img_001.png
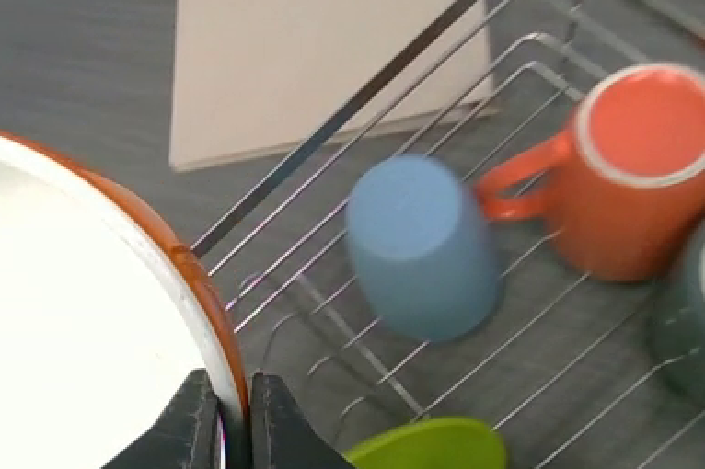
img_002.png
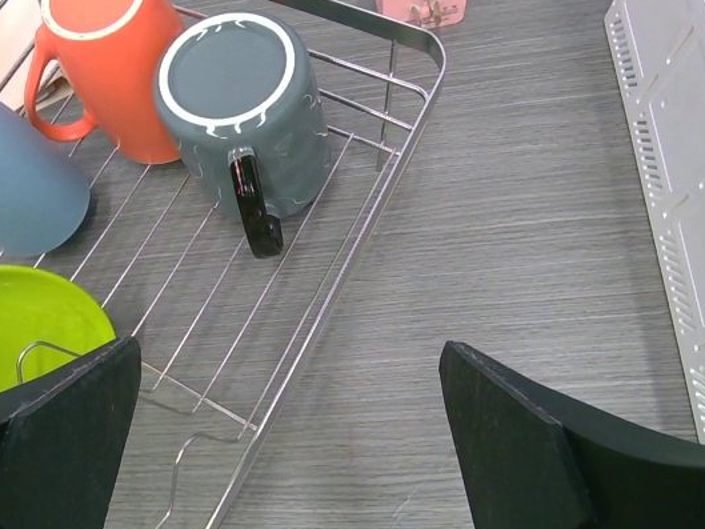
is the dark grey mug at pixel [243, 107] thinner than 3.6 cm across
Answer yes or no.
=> no
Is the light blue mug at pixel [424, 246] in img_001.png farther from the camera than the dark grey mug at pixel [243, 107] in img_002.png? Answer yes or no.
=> yes
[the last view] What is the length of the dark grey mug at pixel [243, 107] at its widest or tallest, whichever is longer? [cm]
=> 11.9 cm
